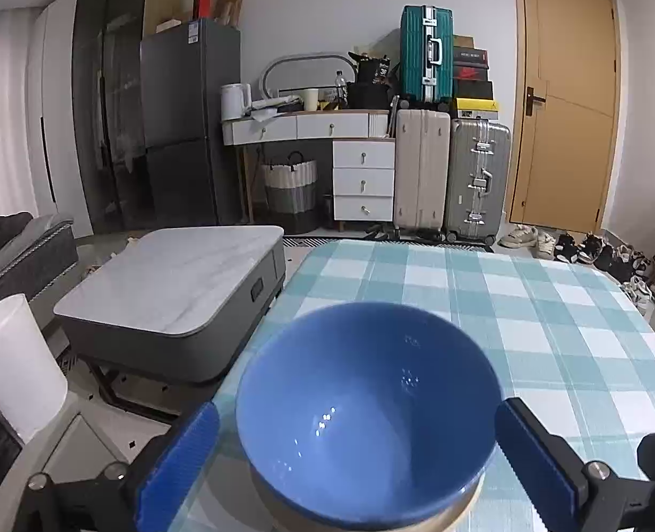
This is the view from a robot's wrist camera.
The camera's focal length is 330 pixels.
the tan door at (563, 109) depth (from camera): 68 in
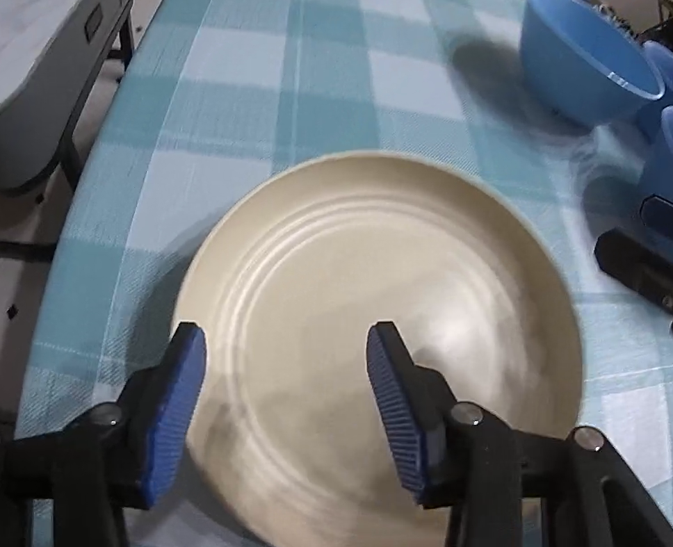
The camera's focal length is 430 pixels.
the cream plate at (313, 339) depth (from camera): 8 in
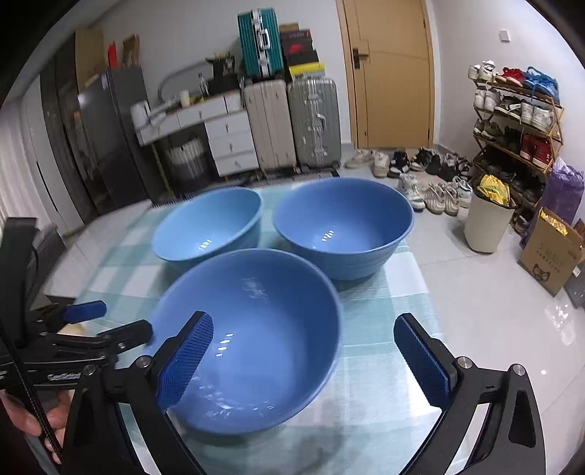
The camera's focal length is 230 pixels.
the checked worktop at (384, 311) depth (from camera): 10 in
